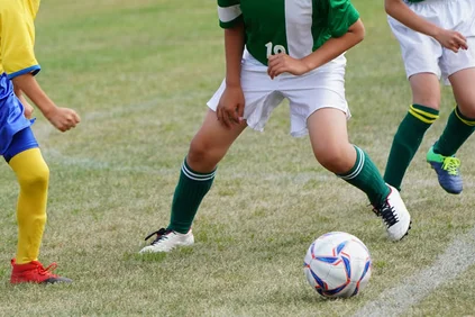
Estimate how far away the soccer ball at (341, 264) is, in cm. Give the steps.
Endpoints: (303, 264), (372, 264)
Actual size ≈ 29.2 cm
Size in pixels = 372 − 303 = 69 px
Focal length ≈ 2100 px
Distance from the camera = focal length × actual size / size in pixels = 2100 × 29.2 / 69 = 888.7 cm
